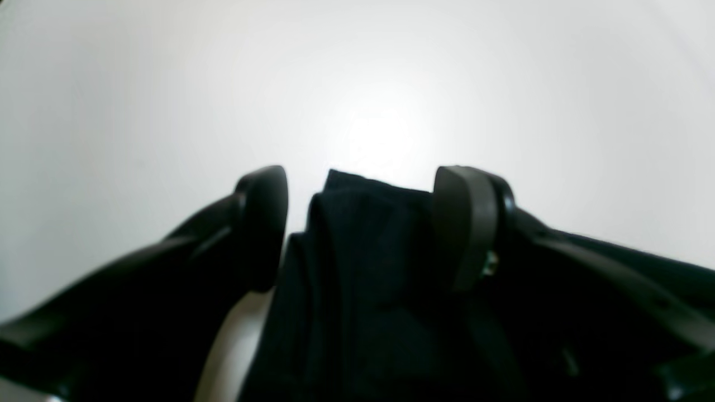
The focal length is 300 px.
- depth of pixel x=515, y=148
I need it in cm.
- 16.0cm.
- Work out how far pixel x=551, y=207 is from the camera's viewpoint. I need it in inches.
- 6.1in.
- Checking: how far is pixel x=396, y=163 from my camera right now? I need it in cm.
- 15.5cm.
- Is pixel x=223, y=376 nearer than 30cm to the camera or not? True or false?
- True.
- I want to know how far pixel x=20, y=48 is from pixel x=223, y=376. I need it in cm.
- 19.9cm.
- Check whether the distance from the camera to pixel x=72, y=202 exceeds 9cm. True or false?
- True.
